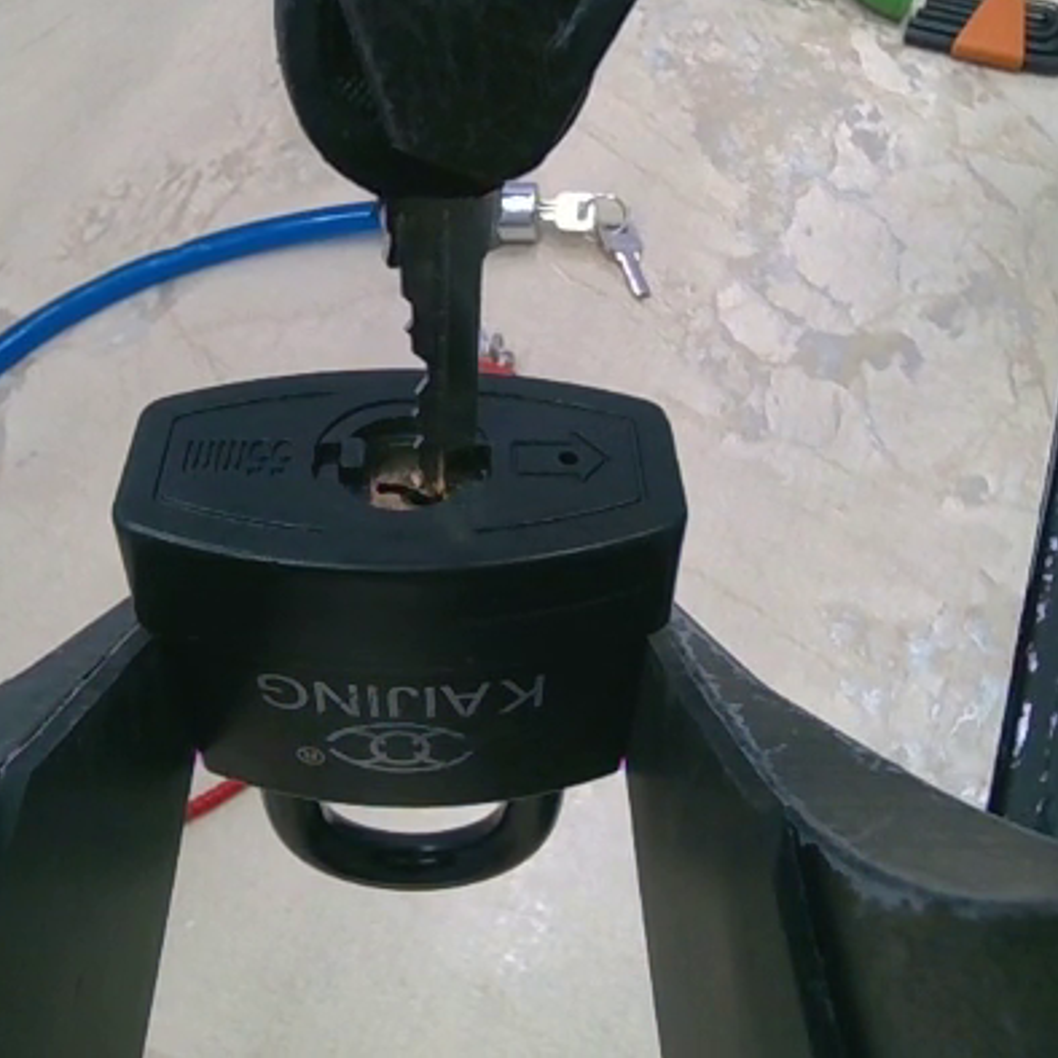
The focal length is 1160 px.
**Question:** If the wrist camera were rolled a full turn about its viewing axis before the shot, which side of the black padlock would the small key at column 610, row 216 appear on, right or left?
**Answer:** right

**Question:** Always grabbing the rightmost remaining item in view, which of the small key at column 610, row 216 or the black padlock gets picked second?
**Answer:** the black padlock

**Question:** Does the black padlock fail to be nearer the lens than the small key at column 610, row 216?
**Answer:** no

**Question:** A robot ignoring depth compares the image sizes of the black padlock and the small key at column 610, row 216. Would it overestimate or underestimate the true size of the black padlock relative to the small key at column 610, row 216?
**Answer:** overestimate

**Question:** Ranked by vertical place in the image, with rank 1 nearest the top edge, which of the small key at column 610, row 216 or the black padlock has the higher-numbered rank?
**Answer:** the black padlock

